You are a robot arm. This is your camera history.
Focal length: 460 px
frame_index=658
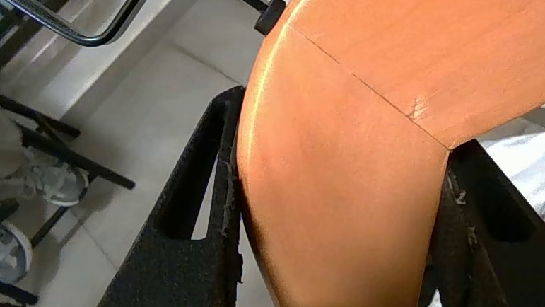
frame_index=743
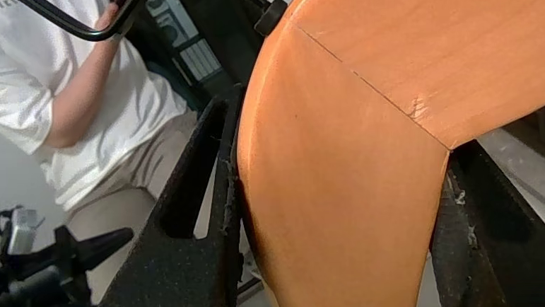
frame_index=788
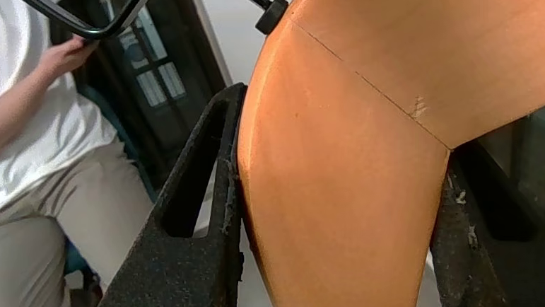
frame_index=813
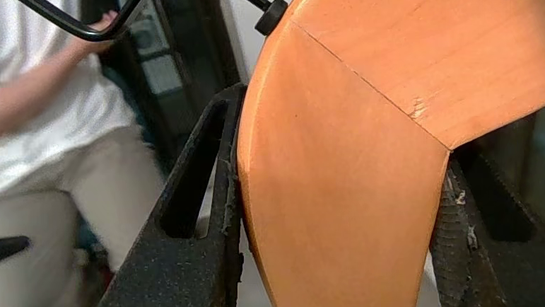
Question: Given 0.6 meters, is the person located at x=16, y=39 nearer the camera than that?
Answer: Nope

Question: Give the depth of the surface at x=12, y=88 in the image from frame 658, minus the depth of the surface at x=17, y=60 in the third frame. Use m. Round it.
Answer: 0.3 meters

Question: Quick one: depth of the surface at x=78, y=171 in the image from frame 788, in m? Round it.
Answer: Approximately 1.1 meters

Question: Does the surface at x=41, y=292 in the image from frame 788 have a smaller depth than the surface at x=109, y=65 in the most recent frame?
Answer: Yep

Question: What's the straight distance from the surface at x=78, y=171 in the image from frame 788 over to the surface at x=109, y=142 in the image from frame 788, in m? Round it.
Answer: Approximately 0.1 meters

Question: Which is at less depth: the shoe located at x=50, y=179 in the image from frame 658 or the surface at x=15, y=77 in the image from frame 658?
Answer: The shoe located at x=50, y=179 in the image from frame 658

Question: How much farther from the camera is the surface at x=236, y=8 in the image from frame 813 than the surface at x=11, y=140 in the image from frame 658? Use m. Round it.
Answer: 0.5 meters

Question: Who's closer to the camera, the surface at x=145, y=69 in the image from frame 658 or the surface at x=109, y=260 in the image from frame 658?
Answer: The surface at x=109, y=260 in the image from frame 658

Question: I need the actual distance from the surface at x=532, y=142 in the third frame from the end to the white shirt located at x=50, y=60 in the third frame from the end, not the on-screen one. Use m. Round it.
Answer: Approximately 1.2 meters

